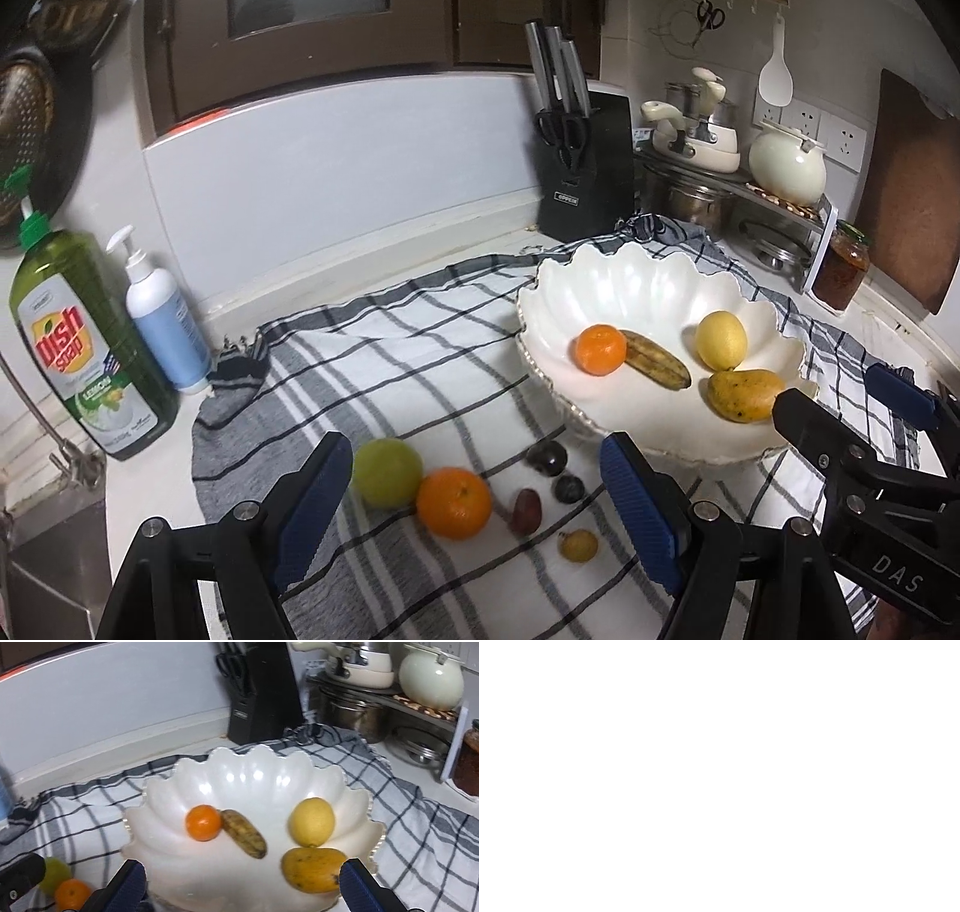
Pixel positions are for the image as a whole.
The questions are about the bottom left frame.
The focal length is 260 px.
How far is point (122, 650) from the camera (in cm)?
39.9
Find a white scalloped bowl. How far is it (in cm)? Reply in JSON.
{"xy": [259, 788], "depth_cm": 38.5}
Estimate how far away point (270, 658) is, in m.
0.449
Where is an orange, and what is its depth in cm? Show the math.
Pixel: (202, 822)
Opposite edges: (184, 823), (222, 823)
Apparent size = 222 - 184 = 38 px
True size ≈ 4.7 cm
Distance = focal length * true size / apparent size = 260 * 4.7 / 38 = 32.2 cm
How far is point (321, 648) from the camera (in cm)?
44.5
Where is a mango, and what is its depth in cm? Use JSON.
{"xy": [312, 869], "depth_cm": 23.5}
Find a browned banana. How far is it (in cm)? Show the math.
Pixel: (243, 833)
Opposite edges: (234, 842), (252, 823)
Apparent size = sqrt((252 - 234)^2 + (842 - 823)^2) = 26 px
True size ≈ 2.9 cm
Distance = focal length * true size / apparent size = 260 * 2.9 / 26 = 29.0 cm
